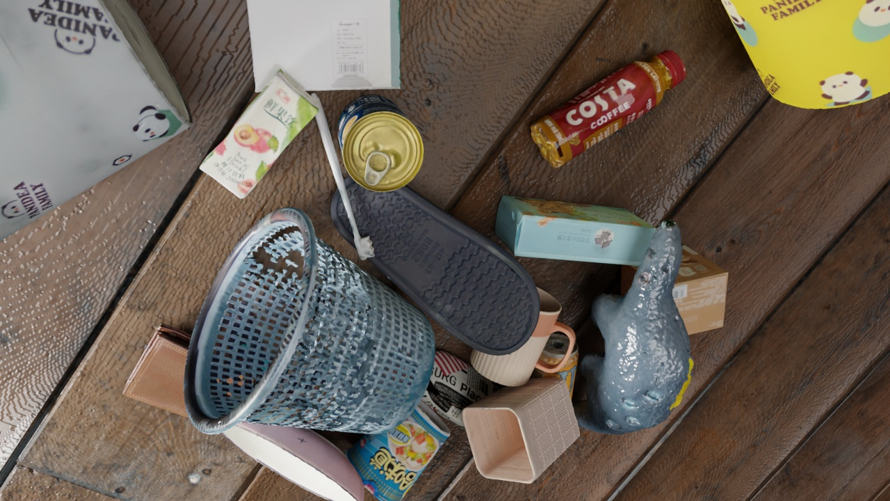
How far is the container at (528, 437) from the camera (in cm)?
76.8
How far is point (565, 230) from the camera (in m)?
0.722
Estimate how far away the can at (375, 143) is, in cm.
63.5
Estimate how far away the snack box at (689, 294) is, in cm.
80.3
